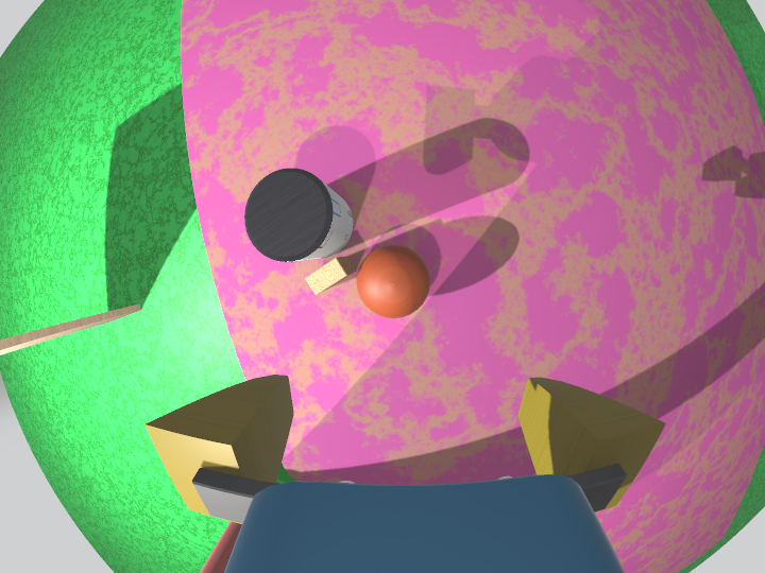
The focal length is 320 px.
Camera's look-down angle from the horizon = 83°
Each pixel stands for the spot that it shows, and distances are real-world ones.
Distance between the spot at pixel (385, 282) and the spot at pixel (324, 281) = 0.06 m
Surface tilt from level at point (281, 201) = 0°
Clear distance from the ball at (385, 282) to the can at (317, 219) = 0.03 m
